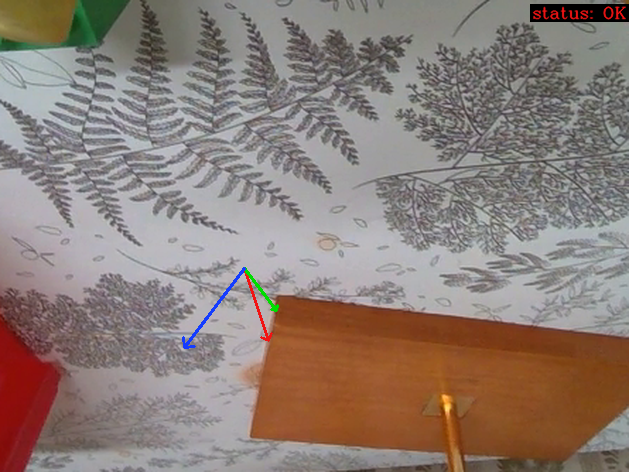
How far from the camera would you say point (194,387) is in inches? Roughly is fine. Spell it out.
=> Thirteen inches
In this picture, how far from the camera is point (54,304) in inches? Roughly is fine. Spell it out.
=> Eleven inches
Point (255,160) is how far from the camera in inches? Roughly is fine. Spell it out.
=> Eight inches
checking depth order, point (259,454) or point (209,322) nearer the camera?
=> Point (209,322)
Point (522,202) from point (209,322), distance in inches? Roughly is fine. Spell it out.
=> Six inches
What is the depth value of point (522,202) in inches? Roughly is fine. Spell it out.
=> Nine inches
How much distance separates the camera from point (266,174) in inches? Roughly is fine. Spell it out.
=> Nine inches
